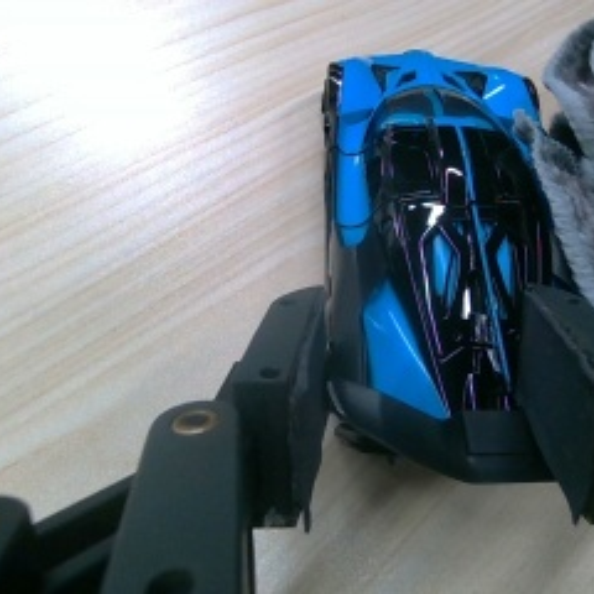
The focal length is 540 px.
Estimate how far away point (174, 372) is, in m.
0.132
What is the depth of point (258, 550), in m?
0.112
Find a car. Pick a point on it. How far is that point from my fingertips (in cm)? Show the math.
Where the fingertips would meet: at (419, 333), depth ≈ 11.4 cm
Car: at (441, 241), depth ≈ 10.4 cm
Ahead = object depth - fingertip depth = 10.4 - 11.4 = -1.0 cm
Right of the fingertips ≈ 0.3 cm
Down from the fingertips ≈ -1.8 cm
Distance = √(ahead² + right² + down²) = √((-1.0)² + 0.3² + (-1.8)²) = 2.1 cm
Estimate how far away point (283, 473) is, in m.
0.073
